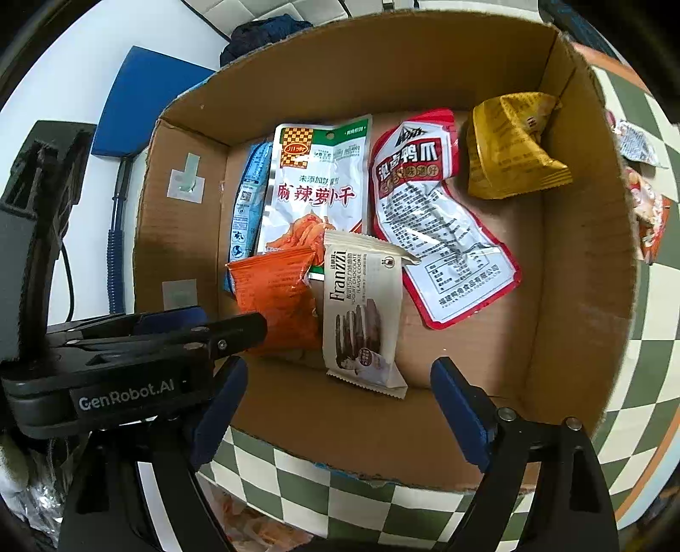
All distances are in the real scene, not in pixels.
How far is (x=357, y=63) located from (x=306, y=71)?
0.122 feet

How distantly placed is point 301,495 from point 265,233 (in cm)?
33.7

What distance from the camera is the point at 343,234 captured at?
18.5 cm

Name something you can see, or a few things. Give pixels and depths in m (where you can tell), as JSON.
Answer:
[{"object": "white Franzzi cookie pack", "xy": [361, 310], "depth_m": 0.176}, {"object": "green-and-white checkered cloth", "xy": [340, 501], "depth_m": 0.250}, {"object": "white-green pack", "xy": [318, 187], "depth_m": 0.209}, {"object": "orange pack", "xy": [276, 306], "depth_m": 0.202}, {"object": "yellow pack", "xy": [509, 149], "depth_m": 0.107}, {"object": "open cardboard box", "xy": [577, 272]}]

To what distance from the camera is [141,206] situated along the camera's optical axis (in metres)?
0.181

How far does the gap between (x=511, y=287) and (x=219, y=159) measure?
31.2 centimetres

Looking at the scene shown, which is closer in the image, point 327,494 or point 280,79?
point 280,79

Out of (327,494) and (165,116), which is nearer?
(165,116)

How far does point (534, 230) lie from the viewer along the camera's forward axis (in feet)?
0.494

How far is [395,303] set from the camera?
162mm

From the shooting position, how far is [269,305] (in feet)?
0.665

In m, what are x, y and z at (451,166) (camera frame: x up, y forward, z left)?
(0.078, 0.144, -0.074)

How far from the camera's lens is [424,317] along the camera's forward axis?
18.6 cm

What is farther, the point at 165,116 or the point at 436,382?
the point at 165,116

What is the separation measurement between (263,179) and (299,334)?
0.467ft

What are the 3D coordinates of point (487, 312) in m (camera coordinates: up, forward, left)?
(-0.018, 0.171, -0.111)

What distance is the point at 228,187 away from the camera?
0.260 m

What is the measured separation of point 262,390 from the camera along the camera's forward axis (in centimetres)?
18.8
